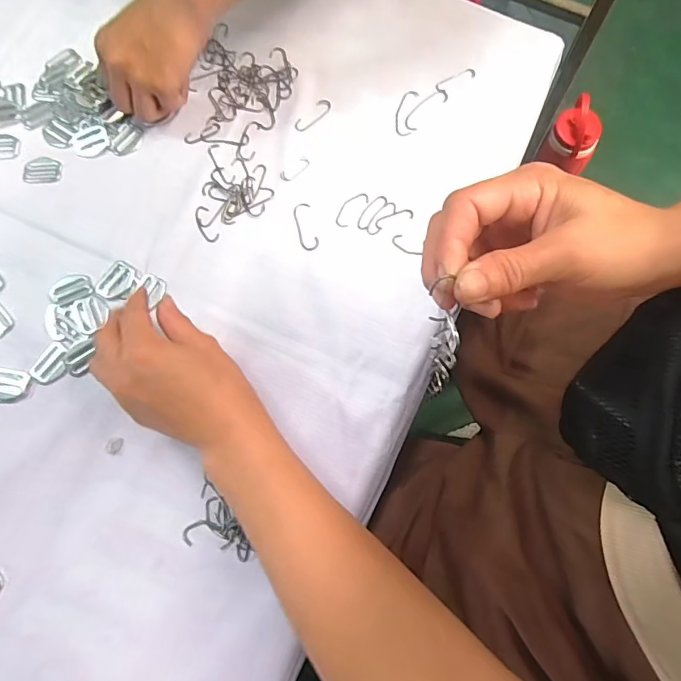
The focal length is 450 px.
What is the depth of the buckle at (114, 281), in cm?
37.7
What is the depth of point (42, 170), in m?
0.403
